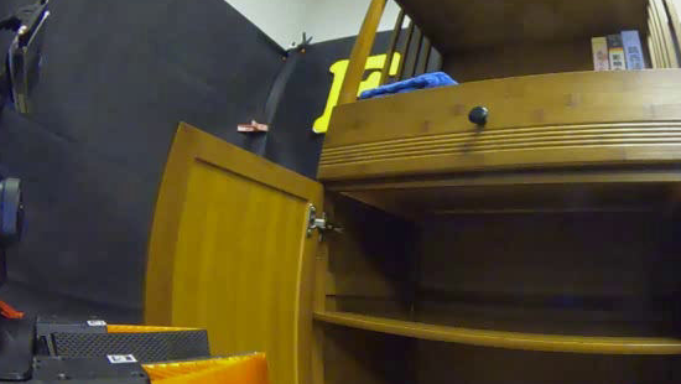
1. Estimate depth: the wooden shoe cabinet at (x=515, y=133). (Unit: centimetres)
45.6 centimeters
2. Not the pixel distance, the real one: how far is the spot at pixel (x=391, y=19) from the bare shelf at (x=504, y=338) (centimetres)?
145.6 centimeters
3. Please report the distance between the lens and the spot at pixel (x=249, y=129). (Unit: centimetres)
137.5 centimeters
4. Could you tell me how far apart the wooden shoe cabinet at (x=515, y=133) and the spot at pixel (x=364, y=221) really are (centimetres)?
35.8 centimeters
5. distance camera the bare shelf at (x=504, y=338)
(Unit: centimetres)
40.0 centimeters
